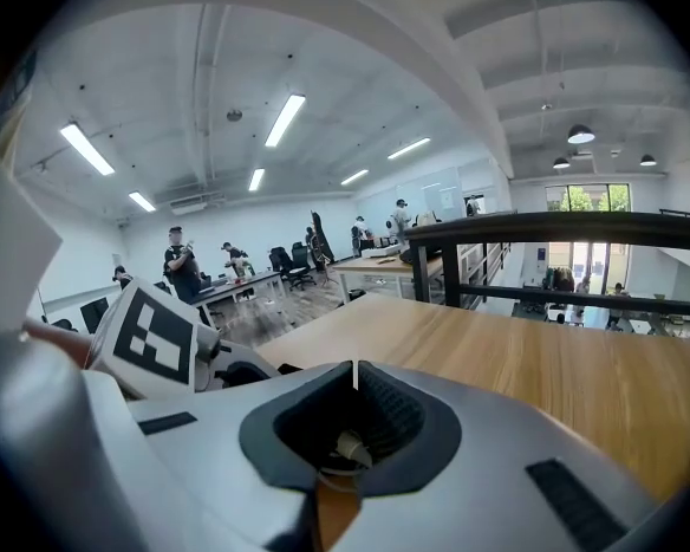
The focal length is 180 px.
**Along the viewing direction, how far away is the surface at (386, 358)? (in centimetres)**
37.4 centimetres

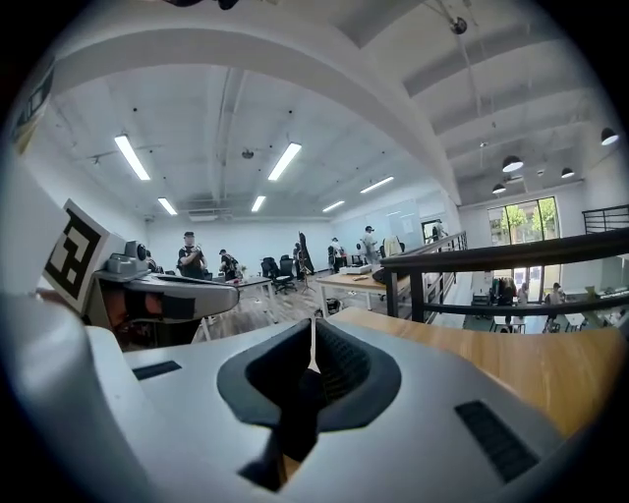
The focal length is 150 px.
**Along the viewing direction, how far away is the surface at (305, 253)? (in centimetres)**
381.5 centimetres

